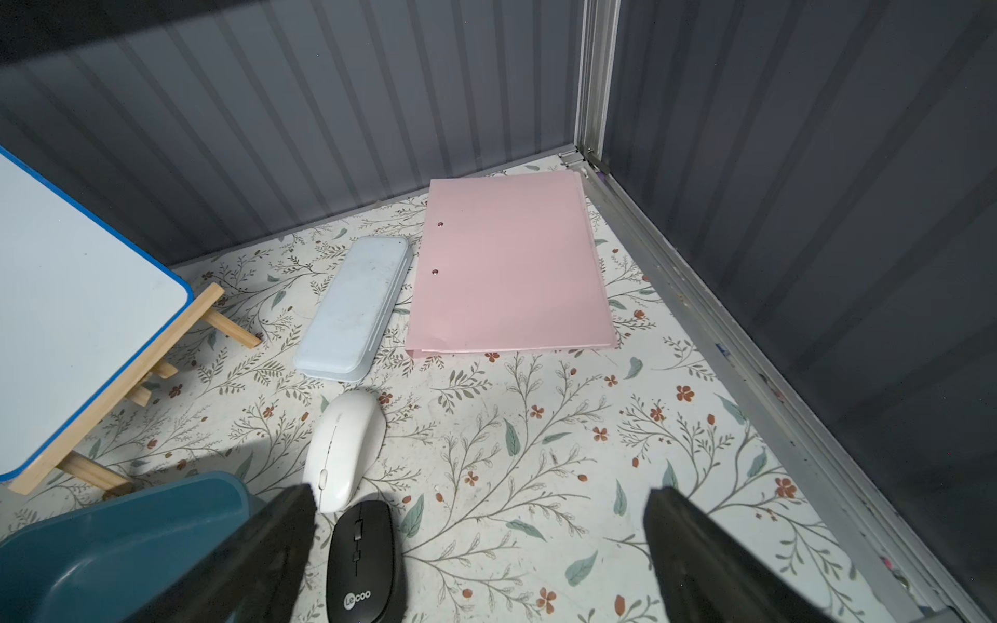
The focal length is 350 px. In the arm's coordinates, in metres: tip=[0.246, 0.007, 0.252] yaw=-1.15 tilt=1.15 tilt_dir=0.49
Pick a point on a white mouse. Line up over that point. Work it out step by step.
White mouse: at (348, 435)
Going straight down, the gripper lands at: (528, 576)
Offset right in the picture ≈ -0.168 m
Offset up in the picture ≈ 0.102 m
Picture right, in the arm's axes = (cos(yaw), sin(yaw)) = (cos(-1.15), sin(-1.15)) = (0.408, -0.913)
Picture up, in the arm's axes = (-sin(yaw), cos(yaw)) = (0.913, 0.408)
Move = offset right * picture right + offset up * picture up = -0.168 * (0.408, -0.913) + 0.102 * (0.913, 0.408) = (0.025, 0.195) m
New position = tip + move = (0.246, 0.007) + (0.025, 0.195) = (0.271, 0.202) m
Distance to move = sqrt(0.025^2 + 0.195^2) = 0.197 m
Lined up to begin with (within 0.02 m)? 0.197 >= 0.02, so no
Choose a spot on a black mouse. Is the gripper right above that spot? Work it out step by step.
Black mouse: at (365, 580)
Going straight down, the gripper lands at: (528, 576)
Offset right in the picture ≈ -0.126 m
Offset up in the picture ≈ -0.004 m
Picture right, in the arm's axes = (cos(yaw), sin(yaw)) = (cos(-1.15), sin(-1.15)) = (0.408, -0.913)
Picture up, in the arm's axes = (-sin(yaw), cos(yaw)) = (0.913, 0.408)
Move = offset right * picture right + offset up * picture up = -0.126 * (0.408, -0.913) + (-0.004) * (0.913, 0.408) = (-0.055, 0.113) m
New position = tip + move = (0.246, 0.007) + (-0.055, 0.113) = (0.191, 0.120) m
Distance to move = sqrt((-0.055)^2 + 0.113^2) = 0.126 m
Lined up (within 0.02 m)? 0.126 >= 0.02, so no
